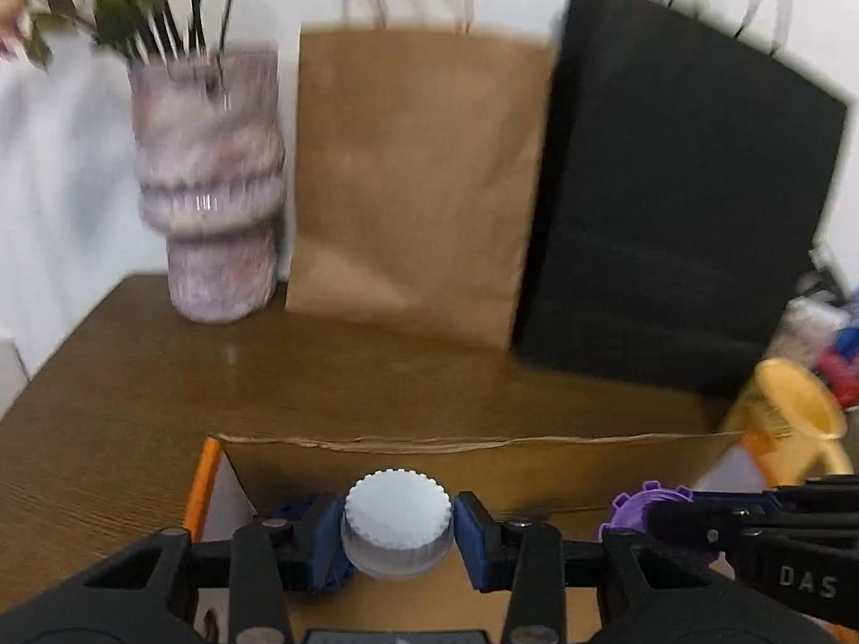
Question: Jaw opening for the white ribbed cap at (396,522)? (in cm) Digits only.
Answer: 3.1

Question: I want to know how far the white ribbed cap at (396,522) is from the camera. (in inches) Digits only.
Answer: 5.1

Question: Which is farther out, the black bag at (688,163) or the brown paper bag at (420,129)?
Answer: brown paper bag

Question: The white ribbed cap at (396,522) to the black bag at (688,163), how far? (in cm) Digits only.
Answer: 32.5

